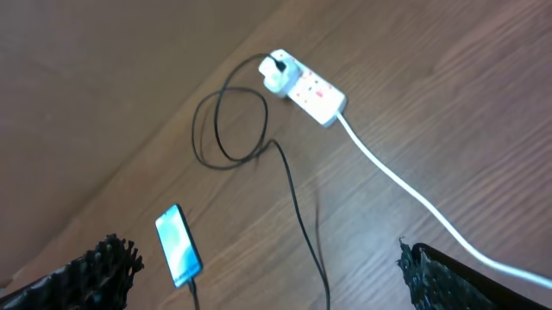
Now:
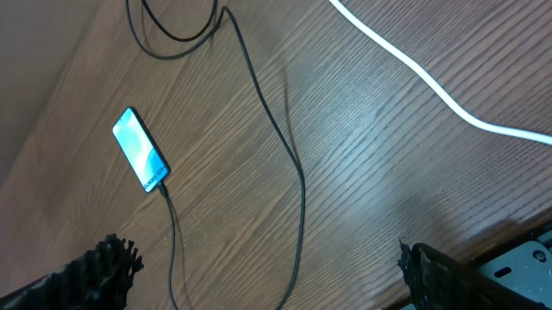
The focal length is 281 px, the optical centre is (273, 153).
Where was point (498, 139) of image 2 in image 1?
[506, 276]
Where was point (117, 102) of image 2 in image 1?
[165, 197]
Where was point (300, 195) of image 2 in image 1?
[325, 308]
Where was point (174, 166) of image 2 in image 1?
[207, 264]
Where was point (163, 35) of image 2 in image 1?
[217, 149]
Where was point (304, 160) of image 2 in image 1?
[330, 275]
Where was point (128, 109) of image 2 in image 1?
[174, 206]
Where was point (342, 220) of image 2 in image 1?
out of view
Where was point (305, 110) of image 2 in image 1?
[333, 229]
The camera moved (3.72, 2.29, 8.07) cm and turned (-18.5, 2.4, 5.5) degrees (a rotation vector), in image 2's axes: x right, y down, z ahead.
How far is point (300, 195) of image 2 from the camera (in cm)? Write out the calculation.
Same point in image 1: (325, 308)
Lens distortion: small
Without the rotation = (325, 308) rotated by (18.5, -2.4, -5.5) degrees = (317, 200)
Shift in x = 317 - 300 = 17 px
Pixels from centre = 317 - 273 = 44 px
Depth = (focal length * move right - pixels from centre * move ahead) / shift = (281 * 3.72 - 44 * 8.07) / 17 = (1045.32 - 355.08) / 17 = 690.24 / 17 = 40.6 cm
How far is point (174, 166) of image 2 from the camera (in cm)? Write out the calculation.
Same point in image 1: (207, 264)
Lens distortion: small
Without the rotation = (207, 264) rotated by (18.5, -2.4, -5.5) degrees = (206, 175)
Shift in x = 206 - 174 = 32 px
Pixels from centre = 206 - 273 = -67 px
Depth = (focal length * move right - pixels from centre * move ahead) / shift = (281 * 3.72 - (-67) * 8.07) / 32 = (1045.32 - (-540.69)) / 32 = 1586.01 / 32 = 49.6 cm
